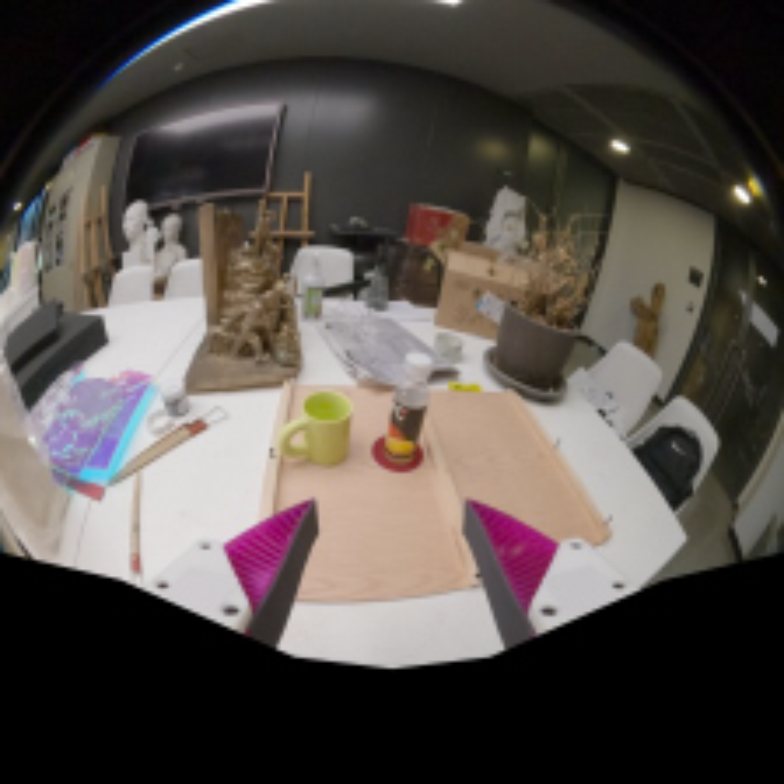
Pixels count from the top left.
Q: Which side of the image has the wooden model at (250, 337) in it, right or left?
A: Left.
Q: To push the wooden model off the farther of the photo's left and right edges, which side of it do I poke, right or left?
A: Left.
